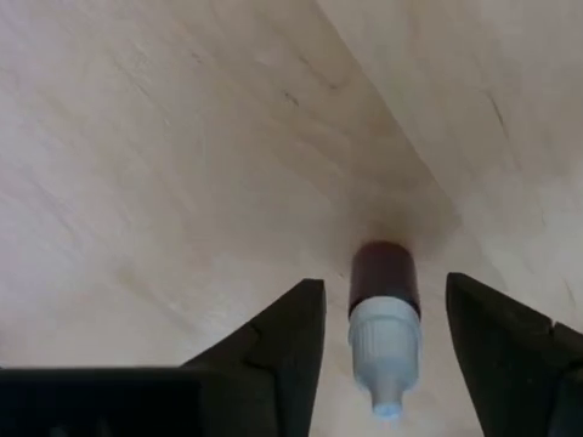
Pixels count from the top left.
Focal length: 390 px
Q1. Find: distance between gripper tips and the white cap near <384, 335>. Round it.
A1. 2 cm.

